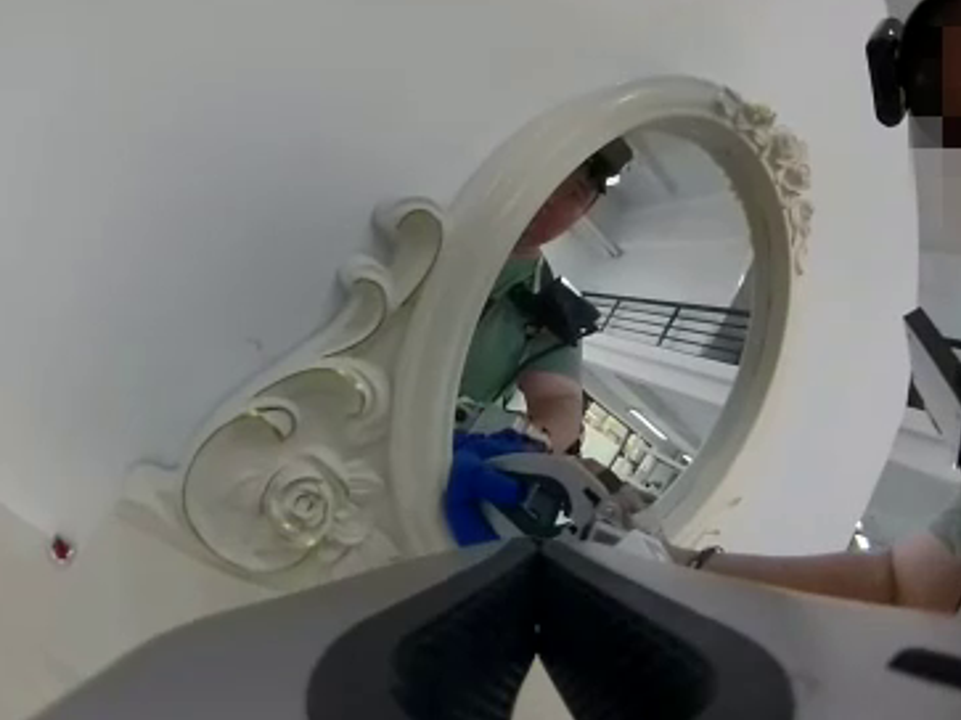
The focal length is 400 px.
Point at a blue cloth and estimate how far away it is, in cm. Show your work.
Position in the image: (475, 483)
Endpoints: (448, 482), (518, 494)
Span in the image = √((518 - 448)² + (494 - 482)²) = 71 px
Actual span ≈ 5.9 cm
Distance from the camera = focal length · actual span / span in the image = 400 · 5.9 / 71 = 33.2 cm
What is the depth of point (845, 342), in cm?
78.6
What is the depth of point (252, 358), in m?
0.264
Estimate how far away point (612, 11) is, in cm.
35.5
